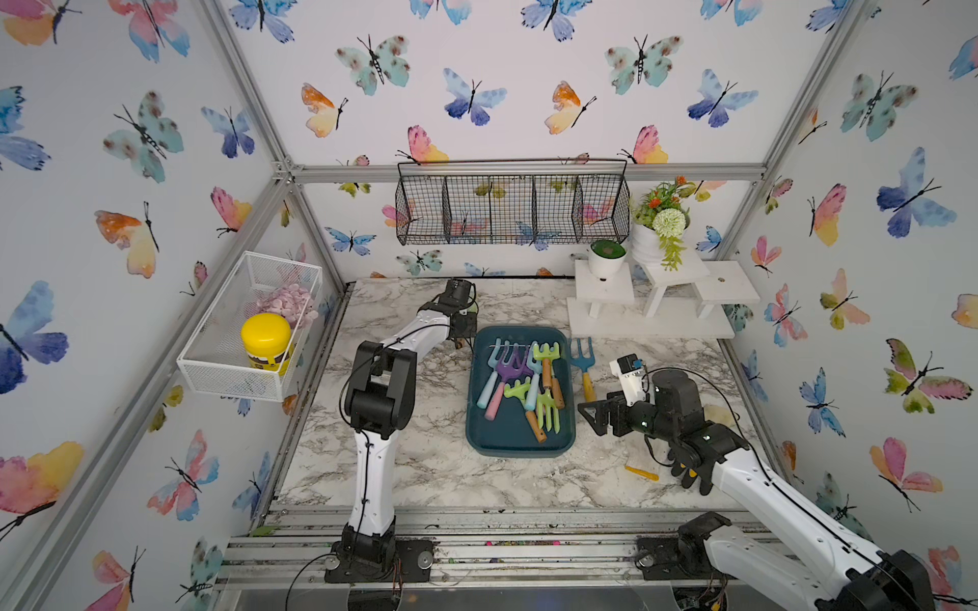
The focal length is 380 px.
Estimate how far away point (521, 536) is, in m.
0.800
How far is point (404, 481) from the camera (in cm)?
85.6
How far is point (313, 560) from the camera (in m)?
0.744
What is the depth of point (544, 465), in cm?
87.5
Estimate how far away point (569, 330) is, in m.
1.113
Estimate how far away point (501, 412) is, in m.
0.951
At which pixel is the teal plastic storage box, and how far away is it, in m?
(531, 414), 0.923 m
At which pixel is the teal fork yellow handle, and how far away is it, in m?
(588, 387), 0.984 m
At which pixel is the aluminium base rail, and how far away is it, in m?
(571, 548), 0.780 m
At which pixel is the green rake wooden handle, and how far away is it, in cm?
(544, 352), 104.5 cm
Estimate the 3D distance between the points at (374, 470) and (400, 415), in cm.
11.4
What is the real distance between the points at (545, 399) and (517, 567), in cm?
36.0
